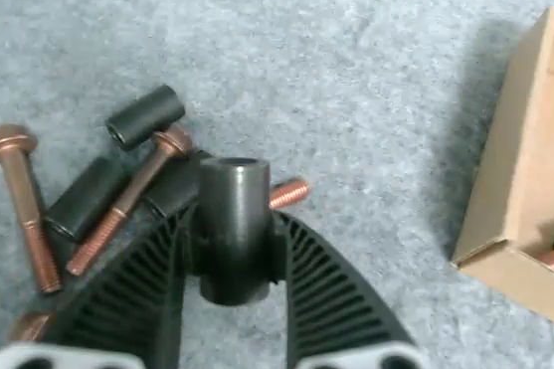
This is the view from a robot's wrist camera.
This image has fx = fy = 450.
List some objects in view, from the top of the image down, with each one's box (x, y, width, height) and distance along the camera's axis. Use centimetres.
- copper bolt: [67, 125, 126, 151], 19.7 cm
- copper bolt: [270, 178, 40, 32], 20.1 cm
- copper bolt: [9, 312, 45, 29], 15.7 cm

